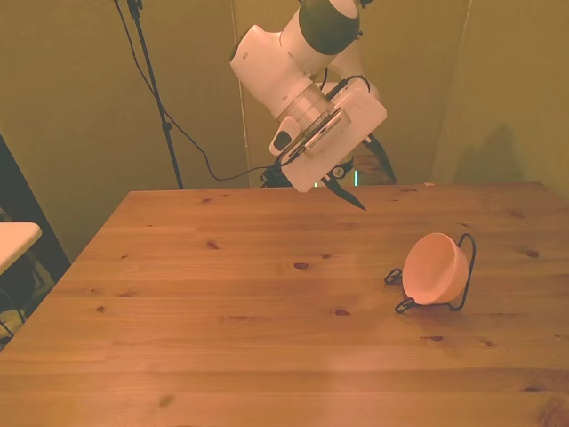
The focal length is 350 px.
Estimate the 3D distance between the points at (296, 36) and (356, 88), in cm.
12.5
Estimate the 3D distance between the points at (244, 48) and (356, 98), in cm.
19.0
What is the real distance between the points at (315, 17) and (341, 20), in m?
0.039
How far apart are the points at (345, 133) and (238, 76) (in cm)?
19.6
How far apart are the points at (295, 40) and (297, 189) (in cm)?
23.8
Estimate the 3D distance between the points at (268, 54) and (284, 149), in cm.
14.6
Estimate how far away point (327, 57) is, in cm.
56.5
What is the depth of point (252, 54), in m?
0.532
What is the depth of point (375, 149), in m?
0.594
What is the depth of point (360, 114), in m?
0.573
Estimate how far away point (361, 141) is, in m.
0.591
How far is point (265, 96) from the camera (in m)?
0.558
